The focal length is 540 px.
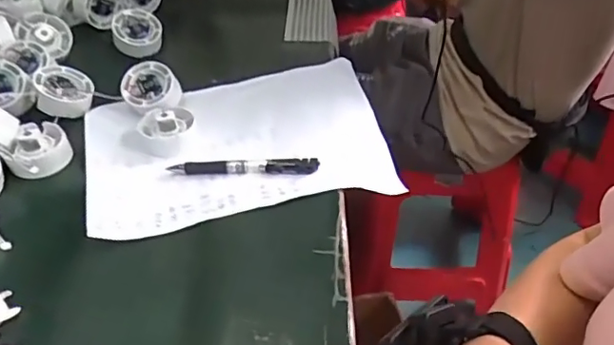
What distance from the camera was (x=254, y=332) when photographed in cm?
39.8

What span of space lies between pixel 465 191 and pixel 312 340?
0.682 m

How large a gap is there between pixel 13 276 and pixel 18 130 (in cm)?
15.5

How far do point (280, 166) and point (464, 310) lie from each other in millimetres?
810

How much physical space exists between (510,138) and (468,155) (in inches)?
2.95

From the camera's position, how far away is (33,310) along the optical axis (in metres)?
0.428

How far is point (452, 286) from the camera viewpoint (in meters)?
1.128

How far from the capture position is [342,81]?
0.649 m

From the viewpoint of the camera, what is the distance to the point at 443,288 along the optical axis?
1.128 metres

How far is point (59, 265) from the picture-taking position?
0.461 meters

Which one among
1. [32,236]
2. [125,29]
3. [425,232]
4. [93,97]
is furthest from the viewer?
[425,232]

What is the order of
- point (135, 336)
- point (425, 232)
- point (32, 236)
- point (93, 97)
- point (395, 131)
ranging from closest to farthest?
point (135, 336) → point (32, 236) → point (93, 97) → point (395, 131) → point (425, 232)

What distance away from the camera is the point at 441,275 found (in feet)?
3.632

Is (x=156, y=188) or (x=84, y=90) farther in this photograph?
(x=84, y=90)

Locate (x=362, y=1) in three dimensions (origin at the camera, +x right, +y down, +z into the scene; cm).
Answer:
(15.5, -46.2, 147.0)

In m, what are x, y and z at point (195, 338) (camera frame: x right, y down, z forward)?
(-0.078, 0.120, 0.395)

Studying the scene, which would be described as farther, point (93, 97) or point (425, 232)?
point (425, 232)

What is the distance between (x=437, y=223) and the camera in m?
1.444

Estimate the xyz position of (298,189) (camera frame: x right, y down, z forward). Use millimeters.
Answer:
(-6, 16, 507)

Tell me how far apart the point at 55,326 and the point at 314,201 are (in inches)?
8.61

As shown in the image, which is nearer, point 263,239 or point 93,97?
point 263,239

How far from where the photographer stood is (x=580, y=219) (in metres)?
1.300

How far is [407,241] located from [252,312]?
1.094m
